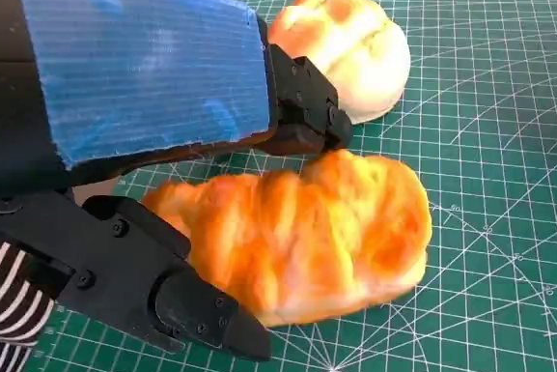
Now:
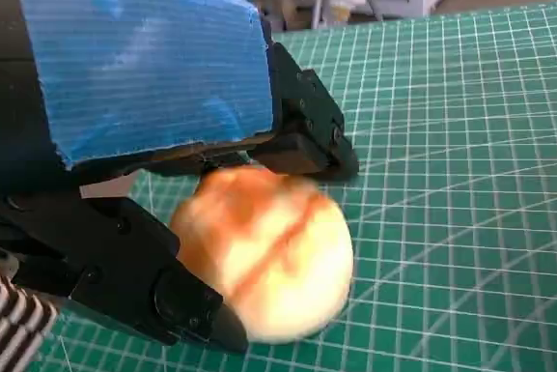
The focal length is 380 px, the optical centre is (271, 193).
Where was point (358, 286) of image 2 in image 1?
[399, 104]
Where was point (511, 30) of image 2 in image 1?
out of view
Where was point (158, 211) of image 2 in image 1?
hidden
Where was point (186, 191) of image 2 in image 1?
hidden
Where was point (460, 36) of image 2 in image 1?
out of view
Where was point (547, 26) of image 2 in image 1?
out of view
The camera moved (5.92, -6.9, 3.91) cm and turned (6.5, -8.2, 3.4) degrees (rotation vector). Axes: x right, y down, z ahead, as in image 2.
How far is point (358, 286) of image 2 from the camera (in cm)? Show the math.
Match in image 1: (399, 104)
Lens distortion: small
With the camera's turn undone = (399, 104) rotated by (-6.5, 8.2, -3.4) degrees = (455, 135)
Disparity in y = 135 - 286 = -151 px
Pixels from centre = 135 - 193 = -58 px
Depth = (focal length * move down - pixels from centre * move ahead) / disparity = (380 * (-6.9) - (-58) * 3.91) / (-151) = (-2622 - (-226.78)) / (-151) = -2395.22 / (-151) = 15.9 cm
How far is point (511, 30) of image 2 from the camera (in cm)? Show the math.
Match in image 1: out of view, so can't triangulate
Estimated depth: about 22.9 cm
